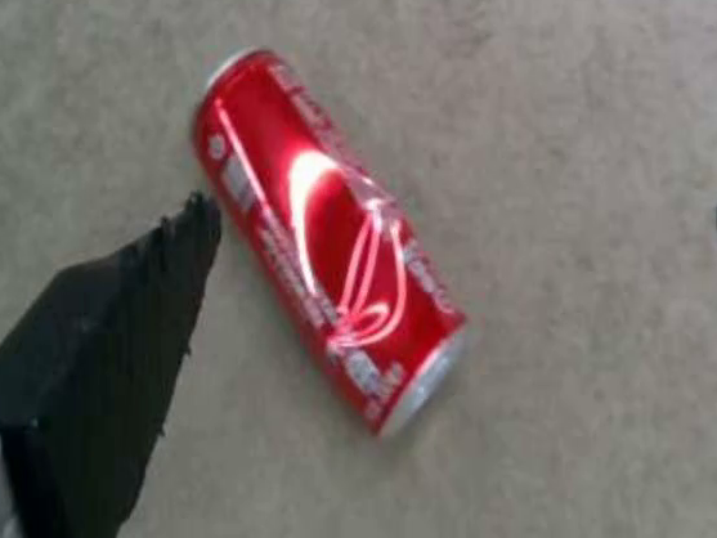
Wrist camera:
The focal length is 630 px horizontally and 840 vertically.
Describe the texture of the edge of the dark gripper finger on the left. The edge of the dark finger has small, jagged ridges along it.
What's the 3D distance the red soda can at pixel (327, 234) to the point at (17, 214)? My estimate is 16.2 cm.
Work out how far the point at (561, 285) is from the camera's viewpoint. Its depth is about 32.9 cm.
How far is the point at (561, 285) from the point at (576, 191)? They're about 4.4 cm apart.
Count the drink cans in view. There is one drink can in view.
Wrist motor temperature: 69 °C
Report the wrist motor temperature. The wrist motor temperature is 69 °C.
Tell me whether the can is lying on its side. Yes, the can is lying on its side.
